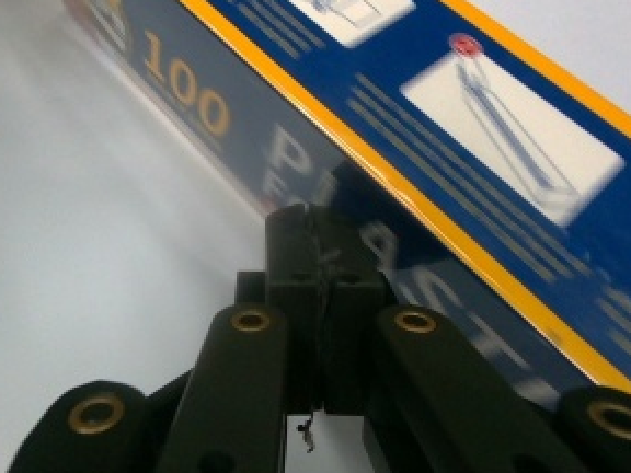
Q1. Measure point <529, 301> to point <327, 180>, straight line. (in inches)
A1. 1.5

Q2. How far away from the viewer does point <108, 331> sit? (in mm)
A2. 117

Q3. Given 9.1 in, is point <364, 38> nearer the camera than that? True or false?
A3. True

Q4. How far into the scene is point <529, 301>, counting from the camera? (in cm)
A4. 7.2

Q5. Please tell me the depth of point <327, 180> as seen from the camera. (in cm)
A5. 8.6

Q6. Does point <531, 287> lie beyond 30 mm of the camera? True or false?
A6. True

